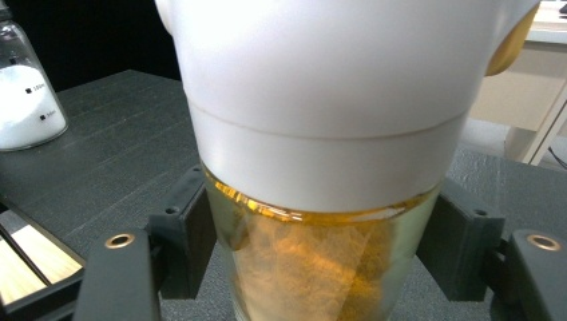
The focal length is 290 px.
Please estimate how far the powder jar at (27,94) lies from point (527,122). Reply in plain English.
It comes to 167.6 cm.
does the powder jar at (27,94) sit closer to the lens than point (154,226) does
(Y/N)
N
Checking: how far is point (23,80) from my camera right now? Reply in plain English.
Roughly 22.6 cm from the viewpoint.
